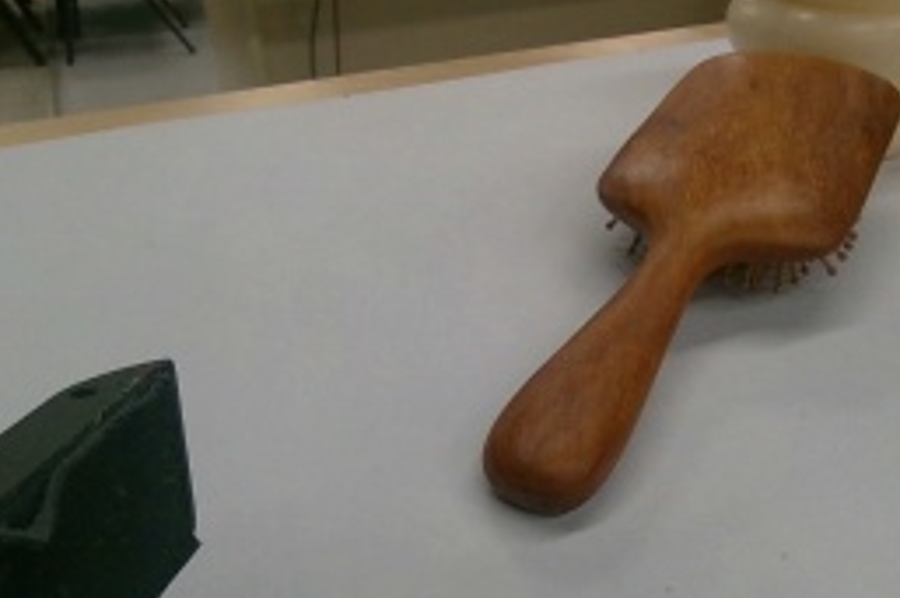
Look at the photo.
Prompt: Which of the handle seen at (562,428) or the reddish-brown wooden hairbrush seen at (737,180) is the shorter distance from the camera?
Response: The closer one is the handle.

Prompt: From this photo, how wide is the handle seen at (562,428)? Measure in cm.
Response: I'd estimate 2.6 centimeters.

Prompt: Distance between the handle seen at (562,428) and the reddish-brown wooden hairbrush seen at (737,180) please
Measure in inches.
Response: I'd say 4.5 inches.

